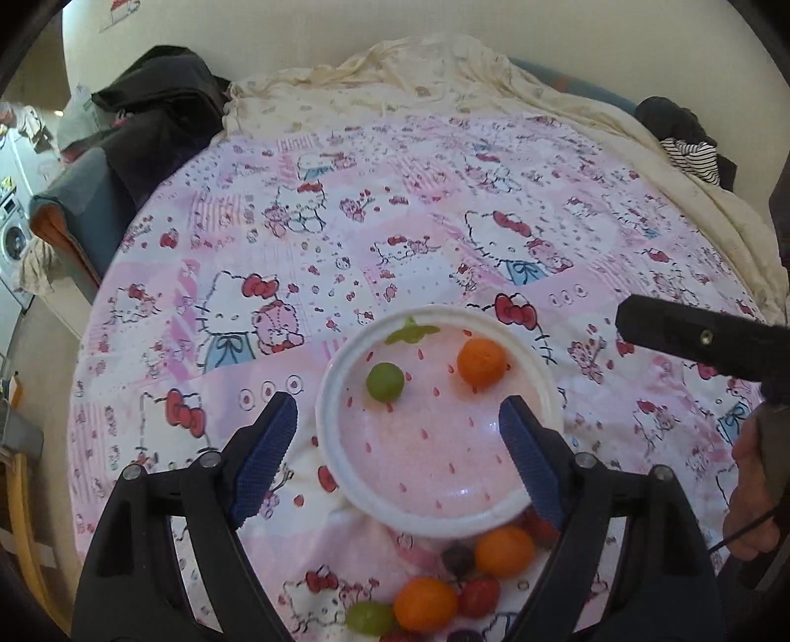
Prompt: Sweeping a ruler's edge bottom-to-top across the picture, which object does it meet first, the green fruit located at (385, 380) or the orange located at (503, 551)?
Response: the orange

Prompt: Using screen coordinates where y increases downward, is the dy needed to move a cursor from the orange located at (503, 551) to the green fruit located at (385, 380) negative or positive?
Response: negative

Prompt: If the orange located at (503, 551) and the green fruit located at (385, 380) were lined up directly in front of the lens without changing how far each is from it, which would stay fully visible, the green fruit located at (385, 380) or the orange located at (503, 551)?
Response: the orange

